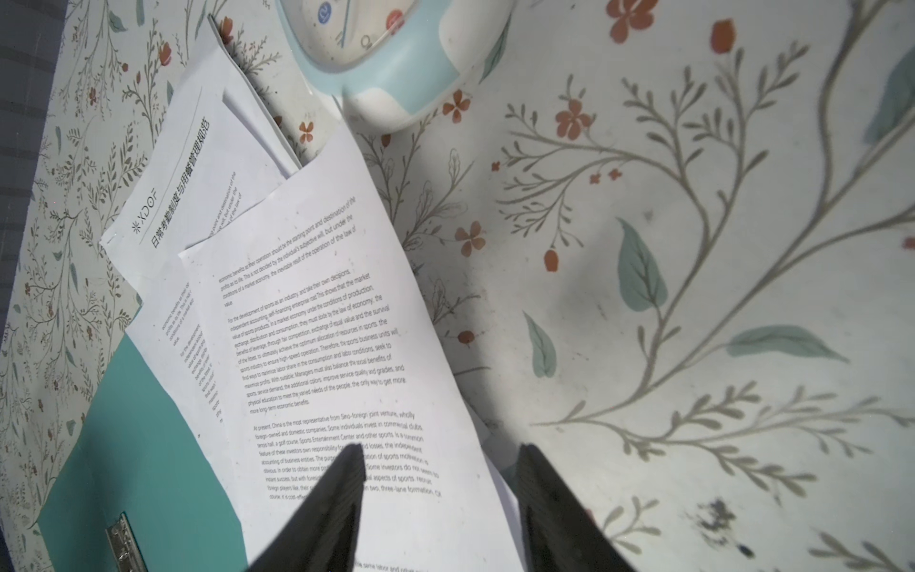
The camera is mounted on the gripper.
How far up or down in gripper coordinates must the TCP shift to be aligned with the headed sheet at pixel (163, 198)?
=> Up 1.1 inches.
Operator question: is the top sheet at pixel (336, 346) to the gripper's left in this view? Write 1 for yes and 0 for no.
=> 1
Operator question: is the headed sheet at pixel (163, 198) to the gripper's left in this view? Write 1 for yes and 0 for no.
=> 1
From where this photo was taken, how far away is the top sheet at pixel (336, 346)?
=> 7.1 inches.
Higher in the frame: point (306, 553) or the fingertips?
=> The fingertips.
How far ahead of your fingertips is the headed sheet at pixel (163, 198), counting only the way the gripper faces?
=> 7.6 inches.
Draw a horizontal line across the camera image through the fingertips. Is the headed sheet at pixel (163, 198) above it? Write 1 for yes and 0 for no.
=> 1.
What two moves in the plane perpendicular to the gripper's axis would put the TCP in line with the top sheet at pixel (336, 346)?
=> Left 2.2 inches and down 1.0 inches.
